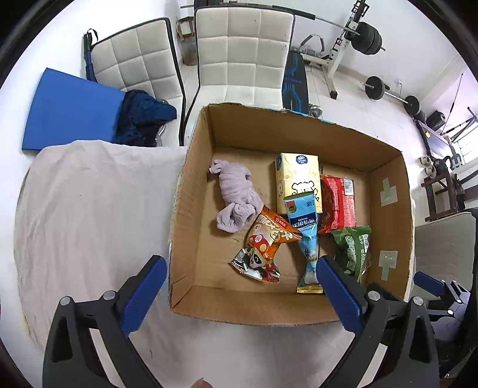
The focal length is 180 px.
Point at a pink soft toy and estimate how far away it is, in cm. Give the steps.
Location: (244, 203)
Opposite edges: (233, 162), (241, 228)
Span in pixels = √((241 - 233)² + (228 - 162)²) = 66 px
True span ≈ 9.4 cm
Depth = focal length · true span / span in pixels = 180 · 9.4 / 66 = 25.6 cm
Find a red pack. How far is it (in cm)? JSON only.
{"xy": [337, 190], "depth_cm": 26.7}
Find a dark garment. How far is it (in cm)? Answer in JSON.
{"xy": [143, 115], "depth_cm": 59.9}
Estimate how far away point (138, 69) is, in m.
0.522
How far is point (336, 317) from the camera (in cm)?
16.1
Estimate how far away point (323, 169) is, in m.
0.306
